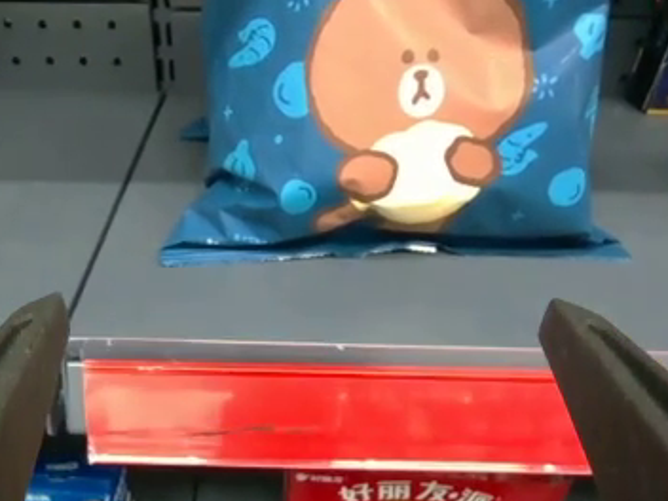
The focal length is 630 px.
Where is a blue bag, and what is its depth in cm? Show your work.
Pixel: (405, 105)
Endpoints: (208, 130), (593, 121)
Size in the image = √((593 - 208)² + (130 - 121)²) = 385 px
Real size ≈ 17.2 cm
Distance from the camera = focal length × real size / size in the image = 630 × 17.2 / 385 = 28.1 cm
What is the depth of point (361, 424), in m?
0.25
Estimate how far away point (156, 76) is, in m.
0.47
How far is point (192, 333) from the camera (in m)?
0.25
